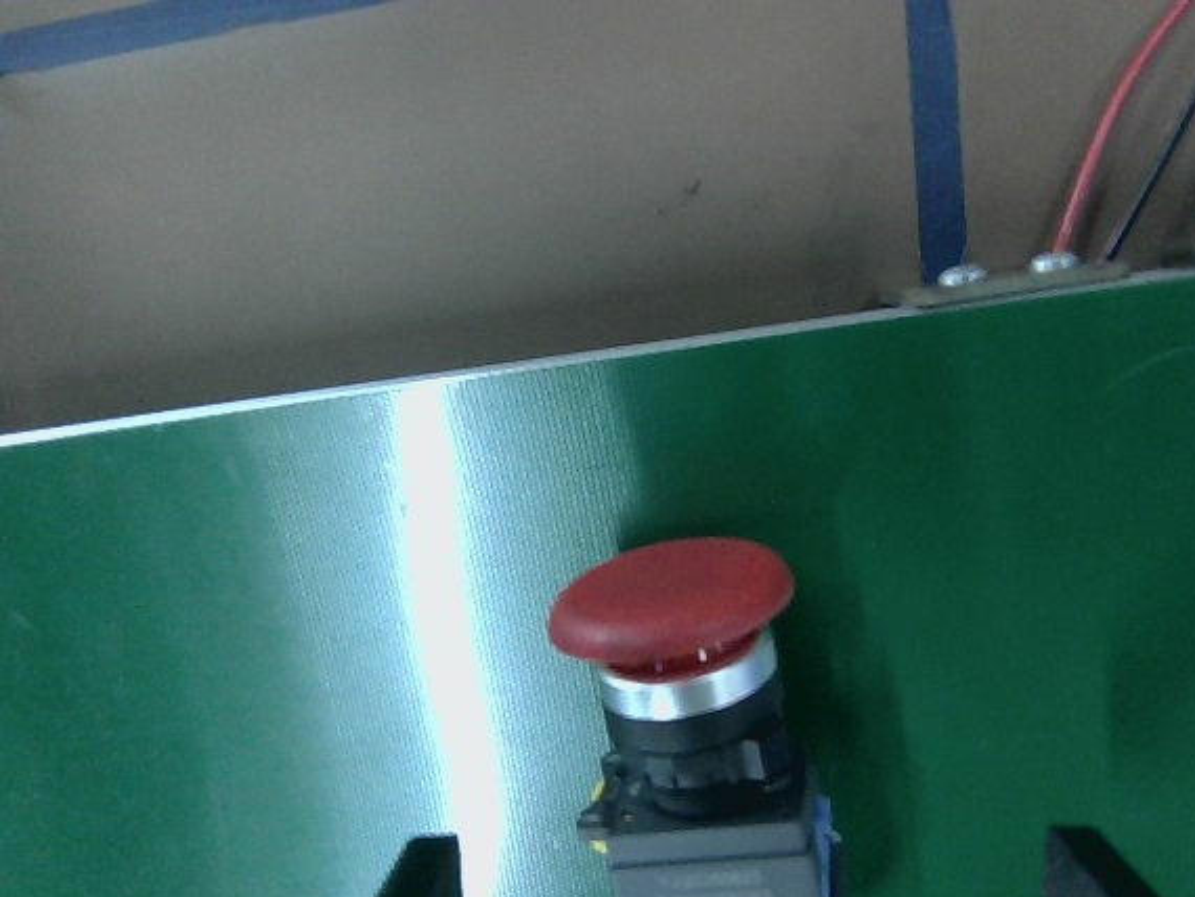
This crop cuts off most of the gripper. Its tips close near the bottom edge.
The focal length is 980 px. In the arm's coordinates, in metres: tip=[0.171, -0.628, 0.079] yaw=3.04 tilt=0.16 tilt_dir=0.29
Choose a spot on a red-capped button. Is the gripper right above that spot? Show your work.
Red-capped button: at (667, 602)
Spot straight below the gripper: (746, 853)
Gap right in the picture ≈ -0.011 m
Gap up in the picture ≈ 0.043 m
Picture right, in the arm's axes = (cos(yaw), sin(yaw)) = (cos(3.04), sin(3.04)) = (-0.995, 0.101)
Picture up, in the arm's axes = (-sin(yaw), cos(yaw)) = (-0.101, -0.995)
Move = gap right × picture right + gap up × picture up = -0.011 × (-0.995, 0.101) + 0.043 × (-0.101, -0.995) = (0.007, -0.044) m
Target = tip + move = (0.171, -0.628) + (0.007, -0.044) = (0.178, -0.672) m
Length of the move = √(0.007² + (-0.044)²) = 0.045 m
Lined up (within 0.02 m)? 0.045 ≥ 0.02, so no
